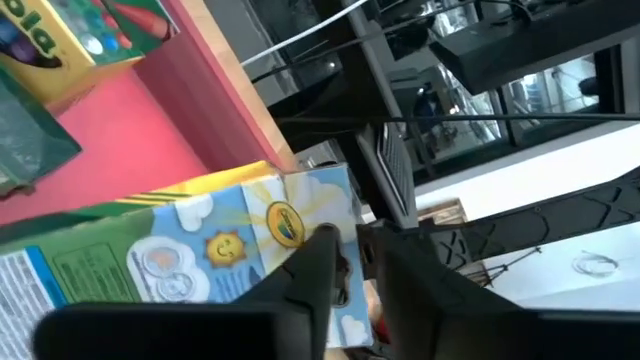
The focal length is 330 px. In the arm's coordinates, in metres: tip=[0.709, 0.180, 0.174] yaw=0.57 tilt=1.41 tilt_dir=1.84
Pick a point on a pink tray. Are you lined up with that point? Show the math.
Pink tray: pixel (119, 130)
Spot straight below the gripper: (63, 339)
Error right in the picture ≈ -0.047 m (as if seen from straight overhead; perspective puts the point's pixel right of the landing spot)
Error up in the picture ≈ 0.124 m
Picture right, in the arm's axes = (cos(yaw), sin(yaw)) = (cos(0.57), sin(0.57)) = (0.842, 0.540)
Picture up, in the arm's axes = (-sin(yaw), cos(yaw)) = (-0.540, 0.842)
Move = error right × picture right + error up × picture up = -0.047 × (0.842, 0.540) + 0.124 × (-0.540, 0.842) = (-0.107, 0.079) m
New position = tip + move = (0.709, 0.180) + (-0.107, 0.079) = (0.602, 0.259) m
Length of the move = √((-0.107)² + 0.079²) = 0.133 m
Lined up (within 0.02 m)? 0.133 ≥ 0.02, so no
